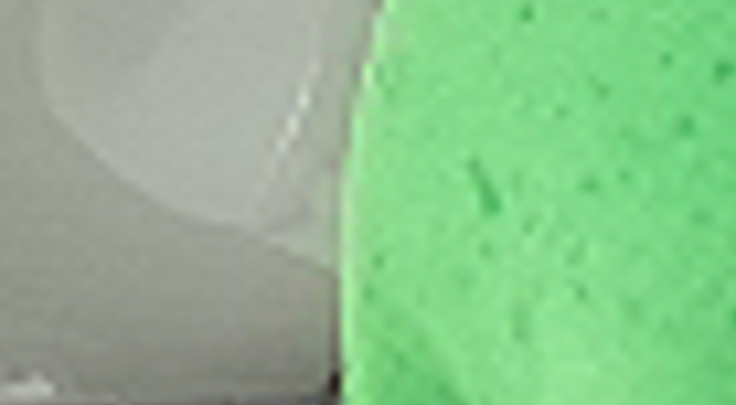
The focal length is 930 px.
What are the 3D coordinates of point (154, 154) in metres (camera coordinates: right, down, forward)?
(-0.090, -0.021, 0.421)

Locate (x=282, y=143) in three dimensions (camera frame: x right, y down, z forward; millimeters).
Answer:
(-37, -27, 439)

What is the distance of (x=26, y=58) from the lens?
38.9 cm

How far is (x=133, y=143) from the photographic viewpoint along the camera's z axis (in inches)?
16.39

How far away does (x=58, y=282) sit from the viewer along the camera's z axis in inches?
17.17

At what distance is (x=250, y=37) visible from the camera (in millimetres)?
416

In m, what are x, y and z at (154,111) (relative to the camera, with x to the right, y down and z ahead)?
(-0.089, -0.039, 0.414)

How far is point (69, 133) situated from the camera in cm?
40.6

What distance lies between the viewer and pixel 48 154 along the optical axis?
1.333 feet

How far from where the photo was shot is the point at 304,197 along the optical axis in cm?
45.4

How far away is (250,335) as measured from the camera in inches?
19.59

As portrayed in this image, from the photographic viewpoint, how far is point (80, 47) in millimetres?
394
